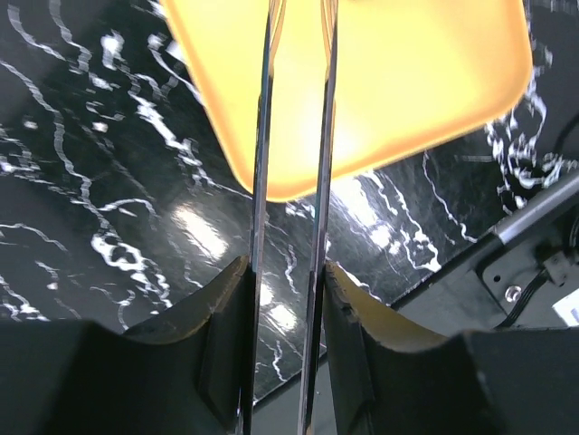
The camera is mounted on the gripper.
### Checking: how far is point (350, 296) from my camera right now?
9.9 cm

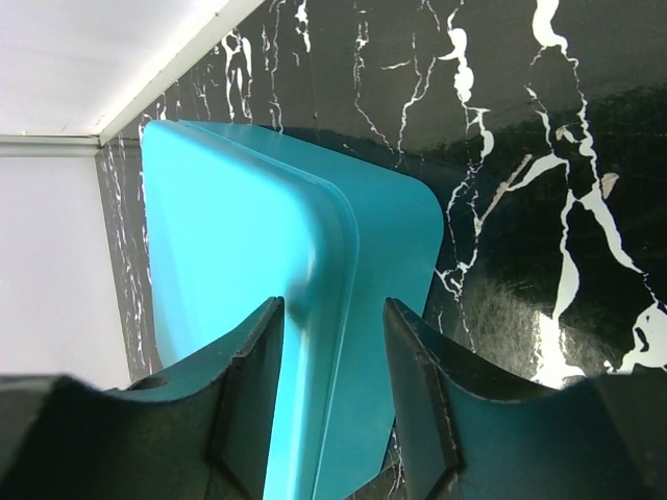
### Checking: how far is point (163, 66) from my camera right now?
40.4 cm

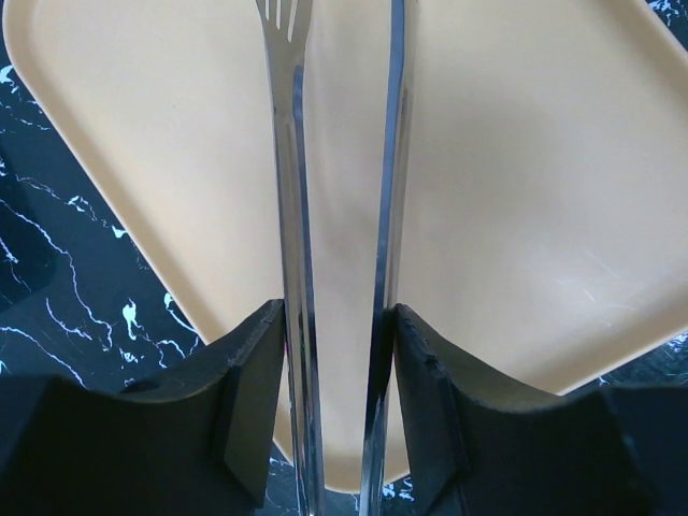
### Checking: how far is point (182, 59) from my camera right now?
19.9 cm

